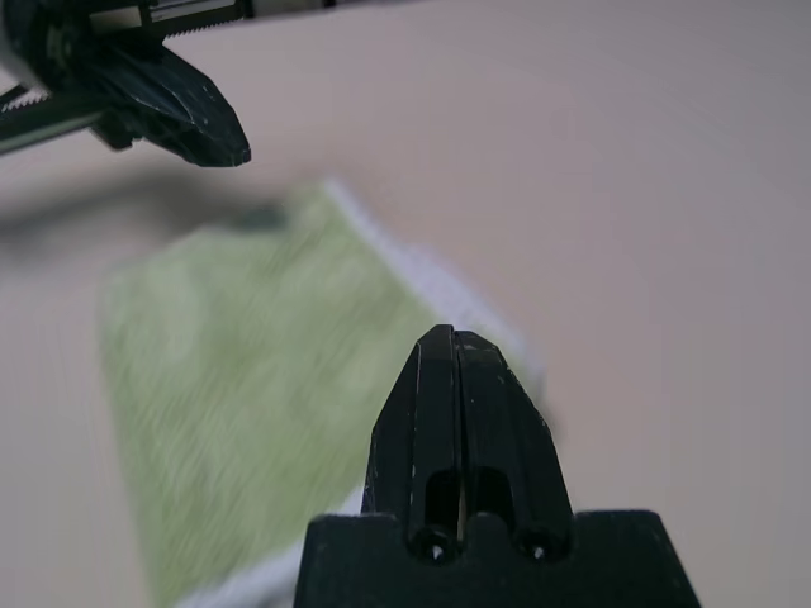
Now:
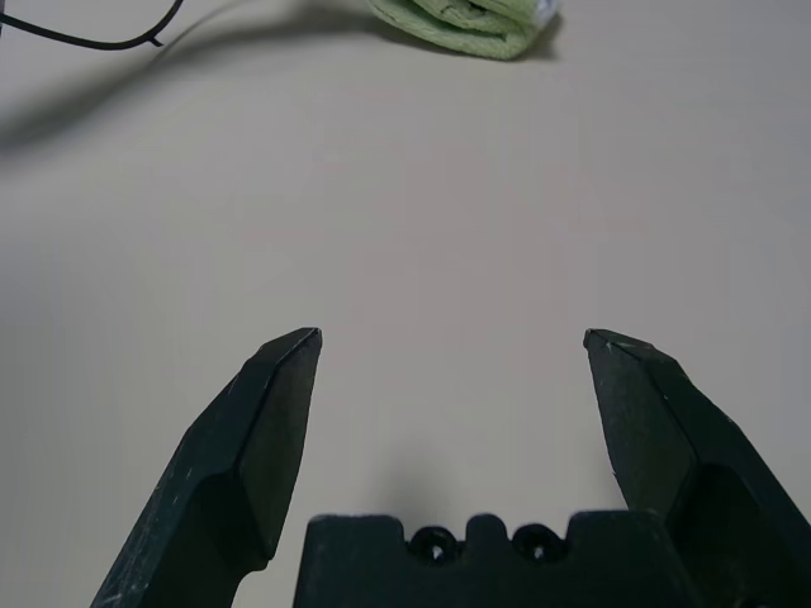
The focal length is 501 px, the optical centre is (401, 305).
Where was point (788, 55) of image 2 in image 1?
[707, 178]
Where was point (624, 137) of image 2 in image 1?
[543, 288]
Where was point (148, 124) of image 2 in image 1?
out of view
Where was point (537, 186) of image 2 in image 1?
hidden
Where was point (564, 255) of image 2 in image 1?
hidden
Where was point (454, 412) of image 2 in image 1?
out of view
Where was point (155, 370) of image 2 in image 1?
out of view
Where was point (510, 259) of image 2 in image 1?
hidden
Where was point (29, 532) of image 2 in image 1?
out of view
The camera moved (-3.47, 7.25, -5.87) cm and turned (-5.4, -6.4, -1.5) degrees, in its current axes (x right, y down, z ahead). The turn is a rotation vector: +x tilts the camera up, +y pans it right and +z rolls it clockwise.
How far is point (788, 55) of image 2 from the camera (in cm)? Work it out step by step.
Match in image 1: (707, 178)
Lens distortion: small
Corrected for the turn = (707, 178) rotated by (5.4, 6.4, 1.5) degrees = (805, 123)
Shift in y = 123 - 55 = 68 px
Pixels from centre = 123 - 305 = -182 px
Depth = (focal length * move down - pixels from centre * move ahead) / shift = (501 * 7.25 - (-182) * (-5.87)) / 68 = (3632.25 - 1068.34) / 68 = 2563.91 / 68 = 37.7 cm
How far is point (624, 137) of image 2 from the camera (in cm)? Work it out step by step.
Match in image 1: (543, 288)
Lens distortion: small
Corrected for the turn = (543, 288) rotated by (5.4, 6.4, 1.5) degrees = (608, 243)
Shift in y = 243 - 137 = 106 px
Pixels from centre = 243 - 305 = -62 px
Depth = (focal length * move down - pixels from centre * move ahead) / shift = (501 * 7.25 - (-62) * (-5.87)) / 106 = (3632.25 - 363.94) / 106 = 3268.31 / 106 = 30.8 cm
